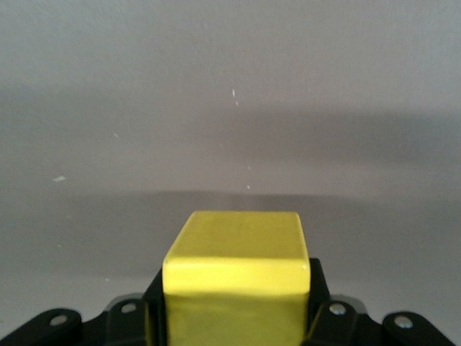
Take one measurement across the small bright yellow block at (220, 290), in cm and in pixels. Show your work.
Actual span ≈ 4.9 cm
Opposite edges: (164, 290), (309, 290)
Apparent span = 309 − 164 = 145 px
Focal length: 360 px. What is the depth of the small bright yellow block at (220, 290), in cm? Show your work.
Distance = focal length × actual span ÷ apparent span = 360 × 4.9 ÷ 145 = 12.2 cm
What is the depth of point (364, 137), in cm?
21.5
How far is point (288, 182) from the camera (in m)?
0.219
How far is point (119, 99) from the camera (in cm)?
20.0
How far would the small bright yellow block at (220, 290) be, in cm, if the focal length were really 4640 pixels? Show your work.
Distance = focal length × actual span ÷ apparent span = 4640 × 4.9 ÷ 145 = 156.8 cm
